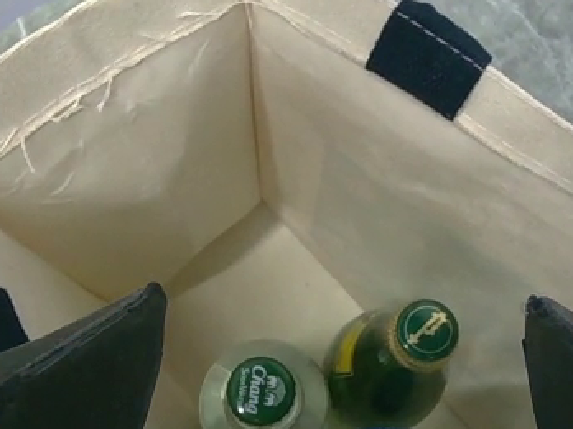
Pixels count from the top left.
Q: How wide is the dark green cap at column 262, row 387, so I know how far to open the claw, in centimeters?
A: Just about 2.7 centimeters.
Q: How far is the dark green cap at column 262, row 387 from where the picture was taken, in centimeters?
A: 25.4 centimeters from the camera.
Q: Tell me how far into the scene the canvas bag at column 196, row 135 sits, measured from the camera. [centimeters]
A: It's roughly 28.0 centimeters from the lens.
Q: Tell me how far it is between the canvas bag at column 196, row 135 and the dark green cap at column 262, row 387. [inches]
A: approx 4.4 inches
